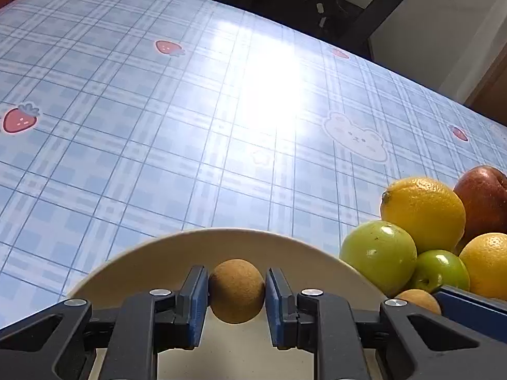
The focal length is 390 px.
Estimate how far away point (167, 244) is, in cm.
18.0
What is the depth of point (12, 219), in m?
0.188
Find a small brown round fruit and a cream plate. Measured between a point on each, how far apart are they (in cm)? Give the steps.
Small brown round fruit: pixel (237, 291), depth ≈ 13.6 cm
Cream plate: pixel (149, 253), depth ≈ 17.5 cm
Difference across the image ≈ 4.1 cm
Depth difference = 17.5 - 13.6 = 3.9 cm
Total distance = √(difference across the image² + depth difference²) = √(4.1² + 3.9²) = 5.7 cm
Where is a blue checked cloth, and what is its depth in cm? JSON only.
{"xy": [87, 123], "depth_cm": 24.9}
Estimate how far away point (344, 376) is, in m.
0.064
